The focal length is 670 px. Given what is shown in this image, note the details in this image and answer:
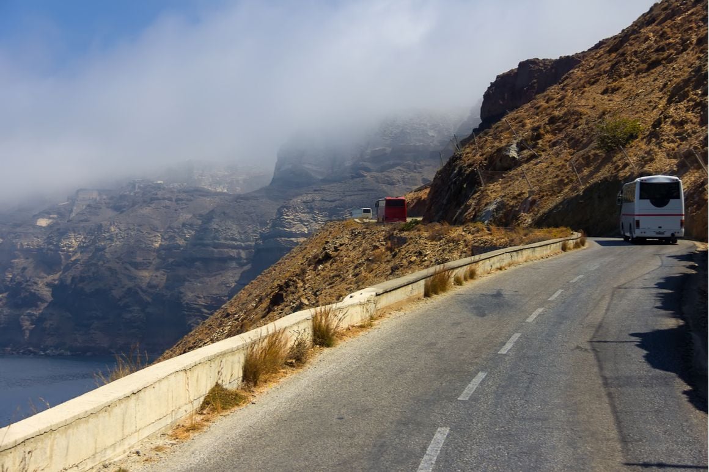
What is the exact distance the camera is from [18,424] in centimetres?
511

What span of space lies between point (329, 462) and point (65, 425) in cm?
216

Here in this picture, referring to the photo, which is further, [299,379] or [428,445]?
[299,379]

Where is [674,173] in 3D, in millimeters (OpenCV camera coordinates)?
(18647, -3633, 39062)

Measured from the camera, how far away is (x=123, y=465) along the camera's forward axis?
5734 mm

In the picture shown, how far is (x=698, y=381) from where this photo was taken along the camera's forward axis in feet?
26.7

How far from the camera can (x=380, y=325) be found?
12906mm

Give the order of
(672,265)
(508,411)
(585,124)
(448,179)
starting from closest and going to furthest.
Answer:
(508,411) → (672,265) → (585,124) → (448,179)

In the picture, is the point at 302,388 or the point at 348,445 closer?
the point at 348,445

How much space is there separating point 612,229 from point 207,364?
130ft

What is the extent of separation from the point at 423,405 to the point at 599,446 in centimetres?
199

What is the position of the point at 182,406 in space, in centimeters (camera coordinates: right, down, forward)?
(-181, 180, 704)

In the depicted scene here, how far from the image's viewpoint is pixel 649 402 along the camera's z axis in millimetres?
7359

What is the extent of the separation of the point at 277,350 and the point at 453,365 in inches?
96.0

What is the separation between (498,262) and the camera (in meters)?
22.5

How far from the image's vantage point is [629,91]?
58.0m

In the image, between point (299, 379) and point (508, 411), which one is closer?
point (508, 411)

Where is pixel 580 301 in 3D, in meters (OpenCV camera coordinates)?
(4.99, 1.46, 14.80)

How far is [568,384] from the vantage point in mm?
8188

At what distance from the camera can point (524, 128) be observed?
63.5 m

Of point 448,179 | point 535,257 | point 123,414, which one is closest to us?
point 123,414

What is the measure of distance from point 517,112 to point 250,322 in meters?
47.9

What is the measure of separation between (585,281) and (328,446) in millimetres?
13864
